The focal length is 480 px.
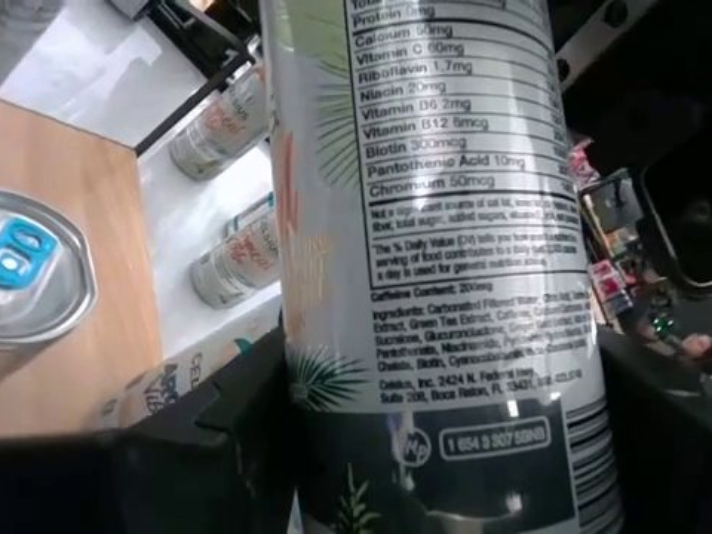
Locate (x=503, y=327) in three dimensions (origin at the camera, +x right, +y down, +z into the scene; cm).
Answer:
(2.1, 0.8, 6.7)

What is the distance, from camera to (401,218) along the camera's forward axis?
0.069 meters

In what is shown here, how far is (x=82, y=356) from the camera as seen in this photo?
293 millimetres

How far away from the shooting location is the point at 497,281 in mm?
67

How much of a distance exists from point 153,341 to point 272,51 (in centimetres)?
29.2

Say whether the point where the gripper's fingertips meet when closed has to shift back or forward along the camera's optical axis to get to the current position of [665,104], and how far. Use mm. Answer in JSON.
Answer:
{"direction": "forward", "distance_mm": 22}

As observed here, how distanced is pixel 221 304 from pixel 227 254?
2.09 inches

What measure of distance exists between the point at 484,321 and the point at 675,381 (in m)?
0.033

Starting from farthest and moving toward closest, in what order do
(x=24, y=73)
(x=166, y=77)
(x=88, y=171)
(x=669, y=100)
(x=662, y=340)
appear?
1. (x=662, y=340)
2. (x=166, y=77)
3. (x=24, y=73)
4. (x=88, y=171)
5. (x=669, y=100)

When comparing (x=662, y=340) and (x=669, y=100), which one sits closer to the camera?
(x=669, y=100)

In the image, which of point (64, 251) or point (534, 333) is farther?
point (64, 251)

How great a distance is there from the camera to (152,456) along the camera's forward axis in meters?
0.046

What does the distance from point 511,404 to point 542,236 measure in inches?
0.99

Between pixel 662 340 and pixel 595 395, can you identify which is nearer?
pixel 595 395

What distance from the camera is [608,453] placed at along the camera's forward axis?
0.074m

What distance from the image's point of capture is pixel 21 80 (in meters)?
0.396

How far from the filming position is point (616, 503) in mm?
74

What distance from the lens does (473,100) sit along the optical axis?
0.236 feet

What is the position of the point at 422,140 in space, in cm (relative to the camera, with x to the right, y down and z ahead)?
(1.0, -1.9, 7.0)

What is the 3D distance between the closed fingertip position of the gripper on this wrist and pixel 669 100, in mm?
98

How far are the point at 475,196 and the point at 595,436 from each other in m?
0.041

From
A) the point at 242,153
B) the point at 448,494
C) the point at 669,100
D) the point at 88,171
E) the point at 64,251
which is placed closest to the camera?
the point at 448,494

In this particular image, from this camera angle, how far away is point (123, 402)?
0.843 feet

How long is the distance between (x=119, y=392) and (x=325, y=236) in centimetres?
24.7

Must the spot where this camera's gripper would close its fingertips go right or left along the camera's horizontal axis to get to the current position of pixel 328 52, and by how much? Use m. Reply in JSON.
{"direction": "left", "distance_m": 0.022}

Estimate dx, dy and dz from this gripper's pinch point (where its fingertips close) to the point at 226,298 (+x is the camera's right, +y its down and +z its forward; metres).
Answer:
(-0.132, 0.010, 0.328)

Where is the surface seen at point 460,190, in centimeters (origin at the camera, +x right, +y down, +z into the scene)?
(1.5, -1.1, 6.9)
